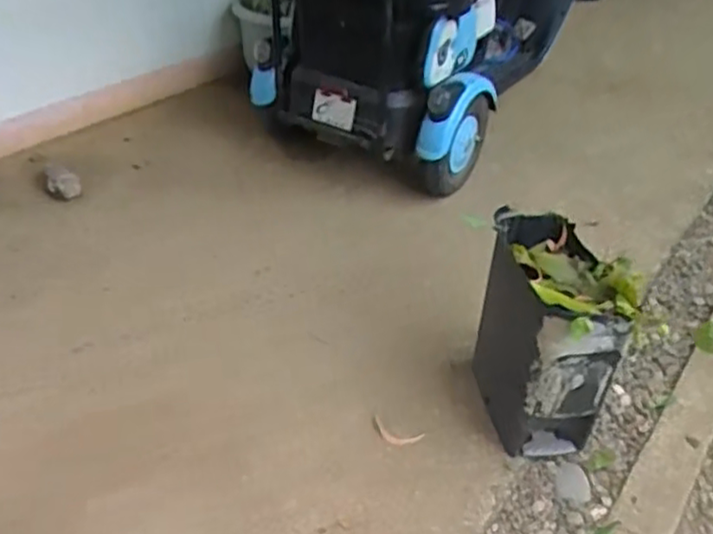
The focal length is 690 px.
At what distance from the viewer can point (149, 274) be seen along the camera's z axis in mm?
1858

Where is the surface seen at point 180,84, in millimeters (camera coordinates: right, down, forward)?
(-674, -700, 2629)

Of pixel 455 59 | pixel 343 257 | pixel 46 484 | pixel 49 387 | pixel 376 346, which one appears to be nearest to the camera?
pixel 46 484

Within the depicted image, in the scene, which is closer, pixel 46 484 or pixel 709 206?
pixel 46 484

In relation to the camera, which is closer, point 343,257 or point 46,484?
point 46,484

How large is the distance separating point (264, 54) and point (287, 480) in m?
1.498

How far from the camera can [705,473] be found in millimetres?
1495

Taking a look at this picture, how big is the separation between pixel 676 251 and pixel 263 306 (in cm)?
134.6

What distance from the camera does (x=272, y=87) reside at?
2.411 meters

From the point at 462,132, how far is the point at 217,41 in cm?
105.5

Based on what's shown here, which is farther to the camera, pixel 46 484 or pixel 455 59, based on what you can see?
pixel 455 59

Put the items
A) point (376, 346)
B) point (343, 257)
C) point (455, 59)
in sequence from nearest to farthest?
point (376, 346) → point (343, 257) → point (455, 59)

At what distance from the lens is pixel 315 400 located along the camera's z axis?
1631mm

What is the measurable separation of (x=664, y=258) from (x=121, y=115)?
6.173 ft

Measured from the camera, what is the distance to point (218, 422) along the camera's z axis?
5.036 ft

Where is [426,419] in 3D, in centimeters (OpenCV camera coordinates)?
(15.6, 34.3, 154.3)

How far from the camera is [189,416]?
152.7 cm

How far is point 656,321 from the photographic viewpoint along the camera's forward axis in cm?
197.1

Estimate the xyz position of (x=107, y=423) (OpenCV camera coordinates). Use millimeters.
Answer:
(-523, 330, 1445)

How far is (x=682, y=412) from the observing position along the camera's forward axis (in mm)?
1612

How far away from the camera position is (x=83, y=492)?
129.8 cm

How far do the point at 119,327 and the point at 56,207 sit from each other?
1.717ft

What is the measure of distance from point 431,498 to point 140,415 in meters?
0.647
